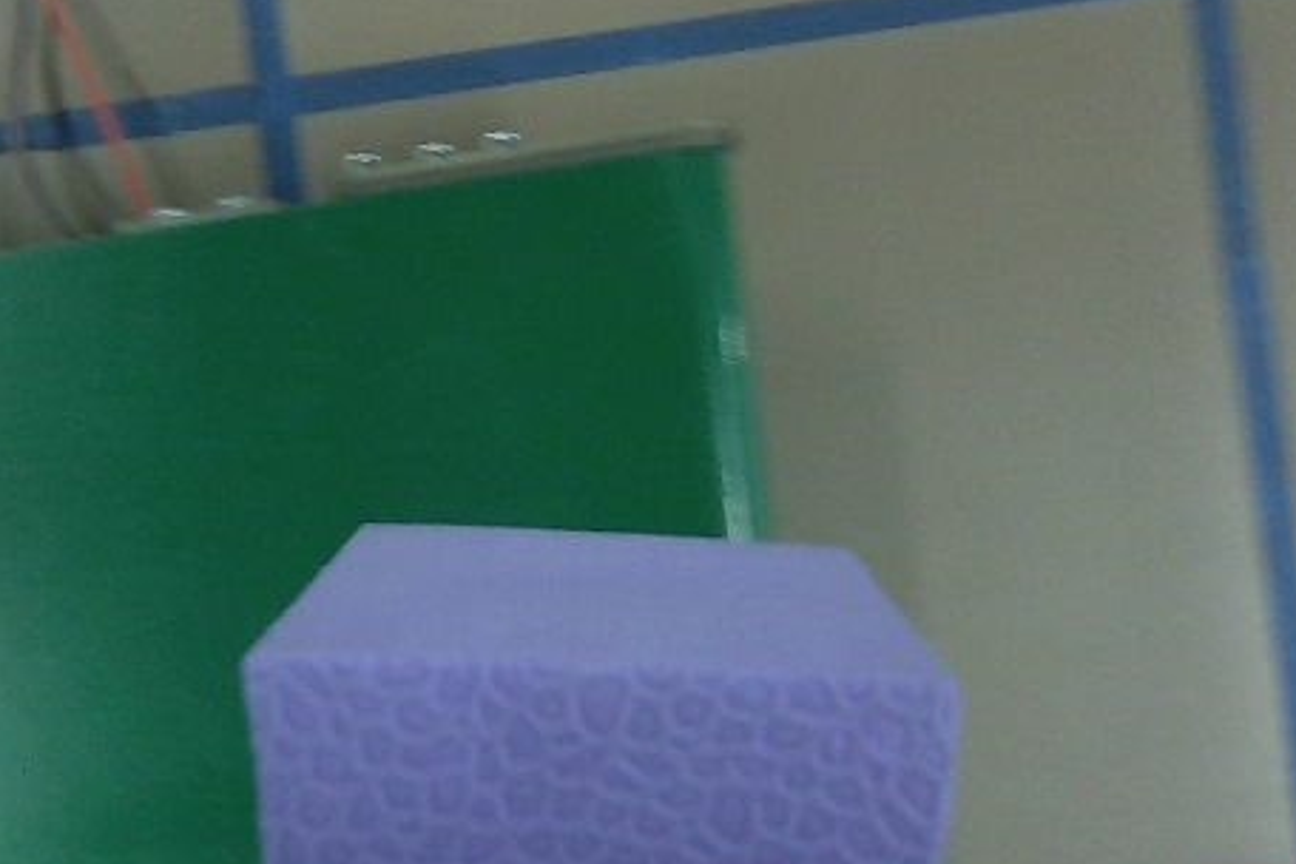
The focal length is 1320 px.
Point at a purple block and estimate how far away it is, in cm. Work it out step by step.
Pixel: (606, 791)
Edge pixels: (262, 821), (947, 821)
Size in pixels = 947 − 262 = 685 px
True size ≈ 5.9 cm
Distance from the camera = focal length × true size ÷ size in pixels = 1320 × 5.9 ÷ 685 = 11.4 cm
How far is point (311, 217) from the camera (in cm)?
25.9
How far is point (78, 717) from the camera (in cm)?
26.3
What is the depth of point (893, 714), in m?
0.109
